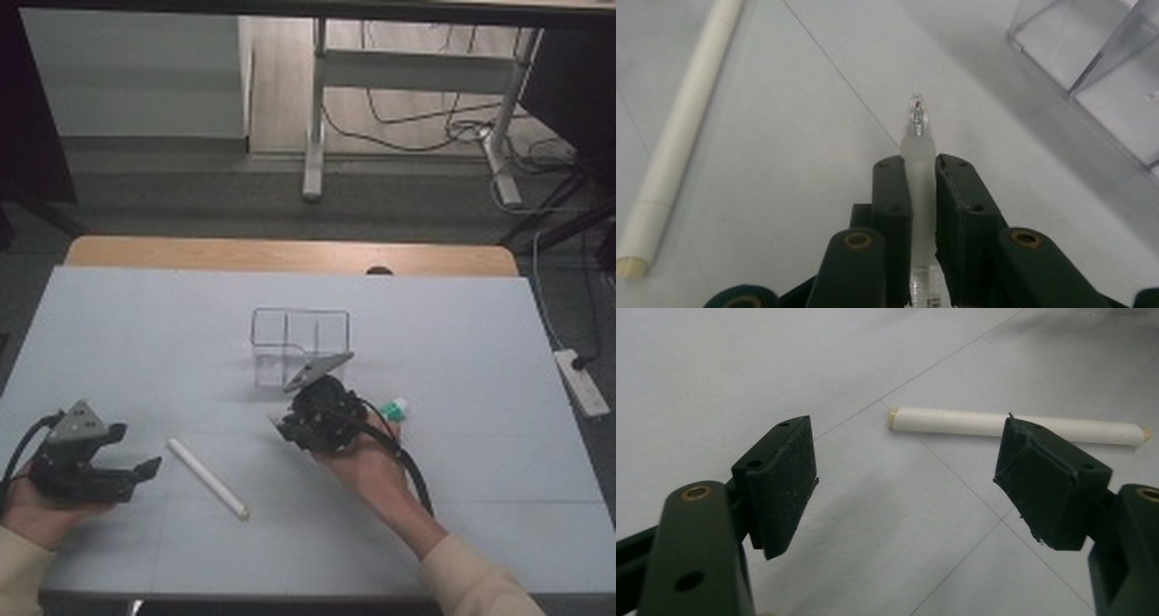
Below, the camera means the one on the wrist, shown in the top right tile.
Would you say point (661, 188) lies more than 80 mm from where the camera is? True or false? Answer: true
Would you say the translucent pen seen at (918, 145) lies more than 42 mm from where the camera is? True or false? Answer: true
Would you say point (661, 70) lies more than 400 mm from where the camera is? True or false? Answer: false
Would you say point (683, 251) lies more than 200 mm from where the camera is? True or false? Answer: false
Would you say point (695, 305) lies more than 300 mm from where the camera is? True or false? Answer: false
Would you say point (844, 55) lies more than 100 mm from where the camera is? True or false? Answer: true
